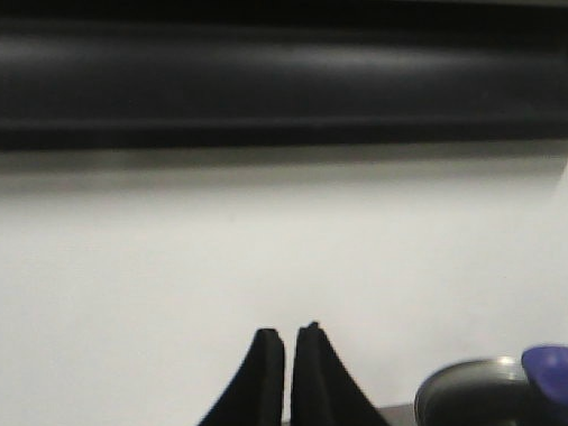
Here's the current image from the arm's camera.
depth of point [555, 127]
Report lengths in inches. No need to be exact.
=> roughly 19 inches
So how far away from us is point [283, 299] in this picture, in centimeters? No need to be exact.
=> roughly 54 centimeters
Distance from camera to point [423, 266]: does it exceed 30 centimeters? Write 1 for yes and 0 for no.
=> 1
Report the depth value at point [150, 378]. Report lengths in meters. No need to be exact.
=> roughly 0.53 meters
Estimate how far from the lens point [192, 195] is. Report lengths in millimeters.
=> roughly 491 millimeters
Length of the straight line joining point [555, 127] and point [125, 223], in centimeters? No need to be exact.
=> roughly 39 centimeters
